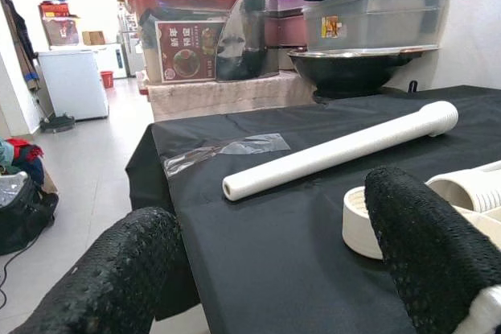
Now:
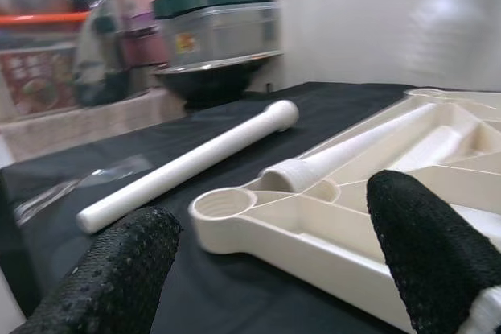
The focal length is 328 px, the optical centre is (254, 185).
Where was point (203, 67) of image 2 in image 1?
[344, 54]
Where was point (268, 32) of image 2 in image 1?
[426, 24]
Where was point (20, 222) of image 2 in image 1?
[168, 174]
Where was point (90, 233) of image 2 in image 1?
[232, 200]
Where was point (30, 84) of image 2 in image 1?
[180, 53]
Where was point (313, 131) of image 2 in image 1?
[474, 142]
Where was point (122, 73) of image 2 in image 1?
[259, 52]
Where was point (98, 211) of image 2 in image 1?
[241, 180]
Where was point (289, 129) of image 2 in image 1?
[442, 136]
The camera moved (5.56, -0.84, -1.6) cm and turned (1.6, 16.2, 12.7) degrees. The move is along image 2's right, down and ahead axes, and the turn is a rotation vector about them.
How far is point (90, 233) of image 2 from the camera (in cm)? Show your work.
Match in image 1: (232, 200)
Lens distortion: small
With the camera's turn undone = (232, 200) rotated by (-1.6, -16.2, -12.7) degrees = (140, 226)
Shift in x = 140 - 90 = 50 px
Pixels from centre = 140 - 254 = -114 px
Depth = (focal length * move right - pixels from centre * move ahead) / shift = (328 * 5.56 - (-114) * (-1.6)) / 50 = (1823.68 - 182.4) / 50 = 1641.28 / 50 = 32.8 cm
